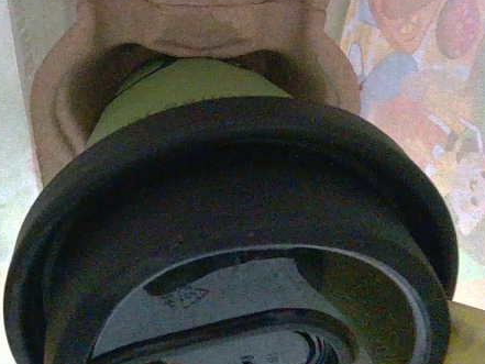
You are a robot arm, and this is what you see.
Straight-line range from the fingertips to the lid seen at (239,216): 38 millimeters.
